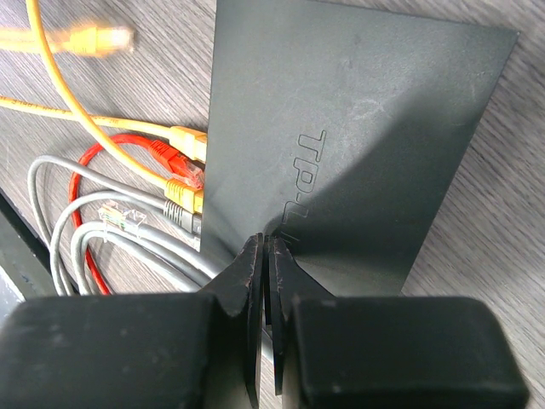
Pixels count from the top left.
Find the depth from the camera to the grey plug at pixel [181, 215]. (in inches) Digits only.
7.4

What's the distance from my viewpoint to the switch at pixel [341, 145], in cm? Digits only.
11.8

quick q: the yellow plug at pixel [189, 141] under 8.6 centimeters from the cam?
No.

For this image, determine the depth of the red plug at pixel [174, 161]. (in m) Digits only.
0.183

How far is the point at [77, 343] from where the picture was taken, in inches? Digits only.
1.2

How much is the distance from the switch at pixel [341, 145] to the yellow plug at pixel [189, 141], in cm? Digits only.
8.7

